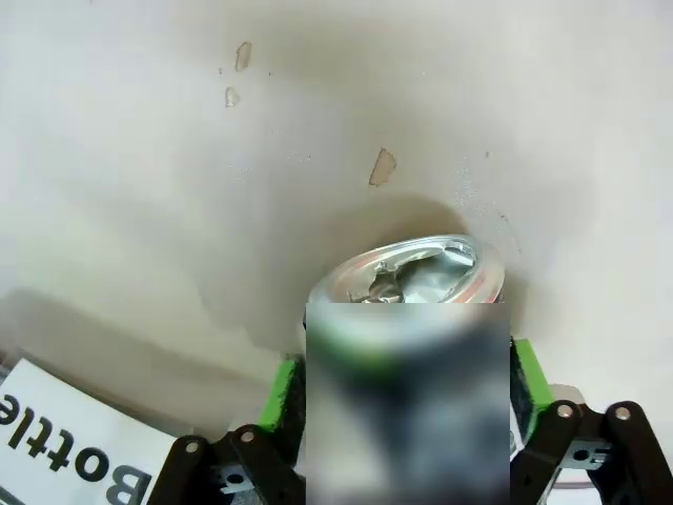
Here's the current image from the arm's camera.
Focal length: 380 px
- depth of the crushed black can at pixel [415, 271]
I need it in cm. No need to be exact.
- Around 12 cm.
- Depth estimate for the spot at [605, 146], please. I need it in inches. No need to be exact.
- That's 4 in.
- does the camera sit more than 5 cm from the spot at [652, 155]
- Yes
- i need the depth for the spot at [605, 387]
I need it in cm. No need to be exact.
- The spot at [605, 387] sits about 16 cm away.
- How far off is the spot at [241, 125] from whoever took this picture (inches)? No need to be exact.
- Estimated at 4 in.
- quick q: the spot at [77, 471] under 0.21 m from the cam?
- Yes
